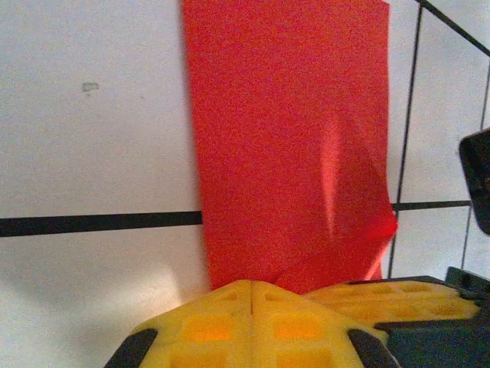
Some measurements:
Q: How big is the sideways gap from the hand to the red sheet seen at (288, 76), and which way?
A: 0.5 inches to the right to line up with the red sheet.
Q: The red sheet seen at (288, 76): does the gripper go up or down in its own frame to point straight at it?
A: In gripper coordinates, the vertical direction toward the red sheet seen at (288, 76) is up.
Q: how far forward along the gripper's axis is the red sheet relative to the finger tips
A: Still 1.5 inches.
